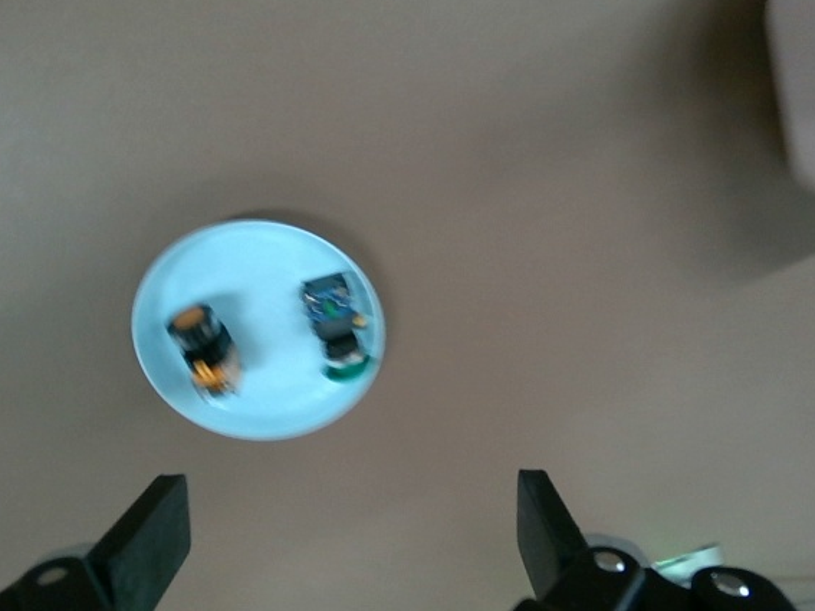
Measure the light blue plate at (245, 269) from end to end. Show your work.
True span ≈ 18.7 cm
Opposite edges: (132, 329), (384, 329)
Apparent span = 384 - 132 = 252 px
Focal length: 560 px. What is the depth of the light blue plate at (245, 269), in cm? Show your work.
Depth = focal length * true span / apparent span = 560 * 18.7 / 252 = 41.6 cm
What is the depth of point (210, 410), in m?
0.452
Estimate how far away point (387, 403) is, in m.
0.479
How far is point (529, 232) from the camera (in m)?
0.435
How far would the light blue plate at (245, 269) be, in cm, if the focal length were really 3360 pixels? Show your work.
Depth = focal length * true span / apparent span = 3360 * 18.7 / 252 = 249.3 cm
